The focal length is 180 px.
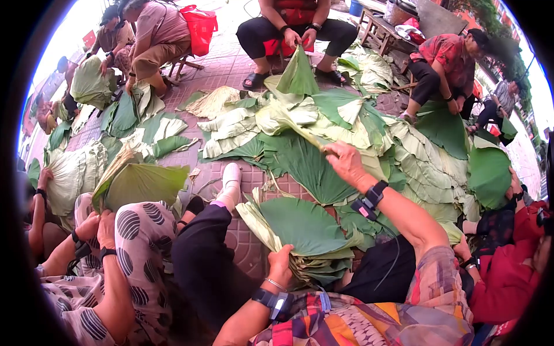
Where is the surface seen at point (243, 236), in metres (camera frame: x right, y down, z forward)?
(-0.138, 0.253, 0.677)

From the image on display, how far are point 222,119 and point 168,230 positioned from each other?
0.615 metres

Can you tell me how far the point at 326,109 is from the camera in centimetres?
76.3

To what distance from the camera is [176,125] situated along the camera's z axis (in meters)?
0.871

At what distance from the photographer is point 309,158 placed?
770 millimetres

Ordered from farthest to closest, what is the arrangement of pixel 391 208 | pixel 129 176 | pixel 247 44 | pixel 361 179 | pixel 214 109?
1. pixel 214 109
2. pixel 247 44
3. pixel 129 176
4. pixel 361 179
5. pixel 391 208

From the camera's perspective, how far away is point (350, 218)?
27.65 inches

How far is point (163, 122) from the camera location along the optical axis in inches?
34.66

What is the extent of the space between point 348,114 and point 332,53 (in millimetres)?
506

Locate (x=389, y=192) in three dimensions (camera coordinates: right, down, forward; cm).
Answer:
(23.6, 4.1, 32.1)

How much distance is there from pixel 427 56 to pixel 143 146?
1.810 metres

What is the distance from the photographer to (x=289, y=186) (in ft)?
2.512

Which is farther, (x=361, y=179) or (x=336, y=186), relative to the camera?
(x=336, y=186)

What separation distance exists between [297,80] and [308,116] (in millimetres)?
193

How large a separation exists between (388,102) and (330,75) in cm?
45.6

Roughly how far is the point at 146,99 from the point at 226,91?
1.952ft

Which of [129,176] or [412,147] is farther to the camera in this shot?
[412,147]

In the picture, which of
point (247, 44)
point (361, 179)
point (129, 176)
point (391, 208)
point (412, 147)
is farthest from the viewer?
point (247, 44)

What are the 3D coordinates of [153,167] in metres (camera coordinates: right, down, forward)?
(-0.460, -0.019, 0.548)

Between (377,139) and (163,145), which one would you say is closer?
(377,139)

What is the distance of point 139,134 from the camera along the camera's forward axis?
859 millimetres

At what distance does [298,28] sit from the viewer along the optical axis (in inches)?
28.06

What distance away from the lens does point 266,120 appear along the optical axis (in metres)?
0.818
